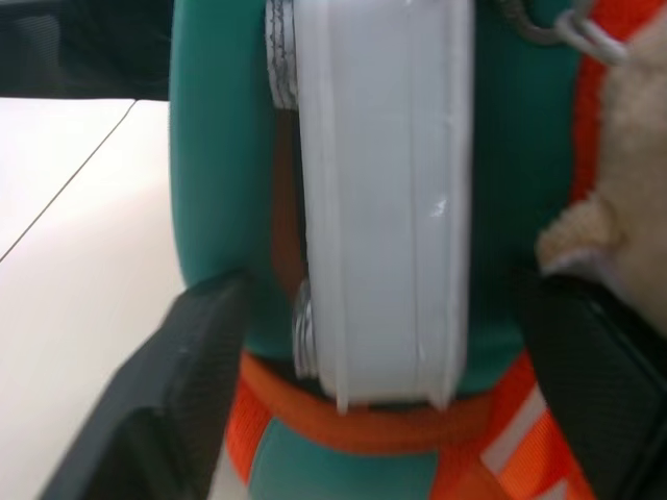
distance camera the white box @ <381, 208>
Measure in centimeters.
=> 7
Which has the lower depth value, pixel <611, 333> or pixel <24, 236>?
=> pixel <611, 333>
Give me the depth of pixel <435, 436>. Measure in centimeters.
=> 10
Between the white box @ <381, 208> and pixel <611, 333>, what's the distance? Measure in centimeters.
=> 4
